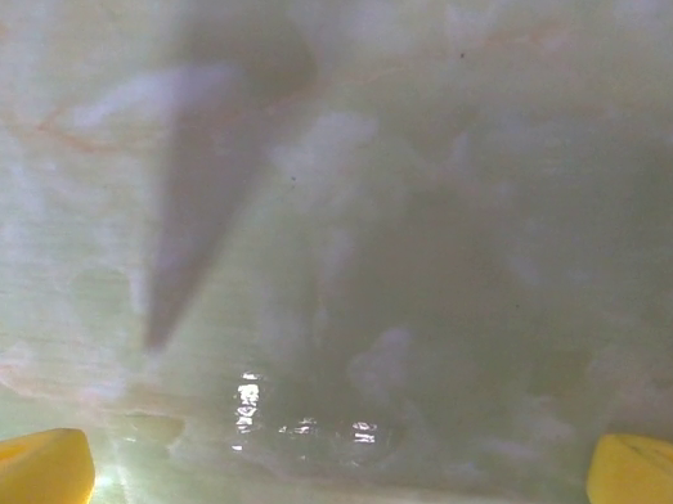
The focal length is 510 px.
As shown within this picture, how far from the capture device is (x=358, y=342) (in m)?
0.092

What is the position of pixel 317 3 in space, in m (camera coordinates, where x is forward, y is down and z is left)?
(0.082, -0.040, 0.003)

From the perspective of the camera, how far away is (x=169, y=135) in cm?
8.8

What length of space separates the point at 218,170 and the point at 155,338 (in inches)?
1.37

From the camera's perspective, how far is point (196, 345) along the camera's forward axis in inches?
3.76

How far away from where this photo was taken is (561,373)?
0.294ft

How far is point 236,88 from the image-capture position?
8.5cm

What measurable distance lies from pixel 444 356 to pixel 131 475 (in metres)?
0.069

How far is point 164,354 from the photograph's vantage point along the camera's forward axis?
0.096 meters

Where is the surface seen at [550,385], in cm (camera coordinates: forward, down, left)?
(9.0, 2.4, -3.8)

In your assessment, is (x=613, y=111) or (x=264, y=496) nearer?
(x=613, y=111)

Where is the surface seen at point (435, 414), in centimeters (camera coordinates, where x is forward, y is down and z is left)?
(9.3, 3.0, -1.8)

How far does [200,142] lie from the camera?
0.088m

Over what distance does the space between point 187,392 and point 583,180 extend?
0.081 meters

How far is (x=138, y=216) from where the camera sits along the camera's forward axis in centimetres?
9.2

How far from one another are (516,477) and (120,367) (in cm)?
7.9

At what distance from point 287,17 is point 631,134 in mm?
58

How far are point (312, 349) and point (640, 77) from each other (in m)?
0.070

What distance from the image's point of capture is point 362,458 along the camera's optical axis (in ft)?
0.317
